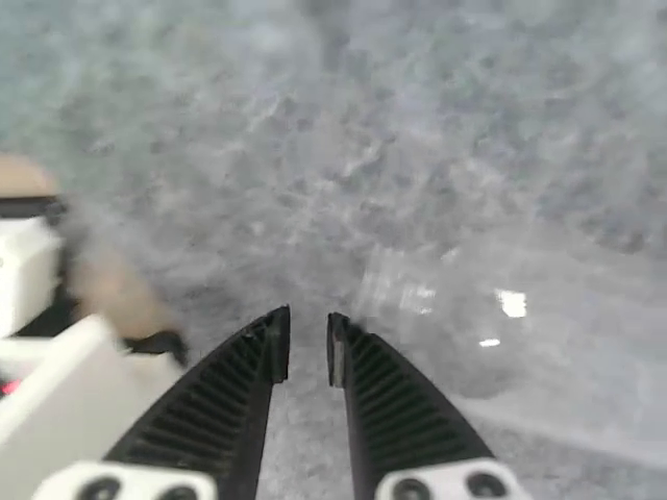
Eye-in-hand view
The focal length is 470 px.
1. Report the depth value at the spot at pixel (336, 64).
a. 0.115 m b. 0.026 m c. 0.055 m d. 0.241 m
a
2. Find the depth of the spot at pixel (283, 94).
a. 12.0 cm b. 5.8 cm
a
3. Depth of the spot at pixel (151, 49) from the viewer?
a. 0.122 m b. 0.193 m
a
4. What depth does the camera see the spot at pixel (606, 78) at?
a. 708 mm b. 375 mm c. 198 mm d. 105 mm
d
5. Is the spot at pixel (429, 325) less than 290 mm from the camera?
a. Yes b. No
a
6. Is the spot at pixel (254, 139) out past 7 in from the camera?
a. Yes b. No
b
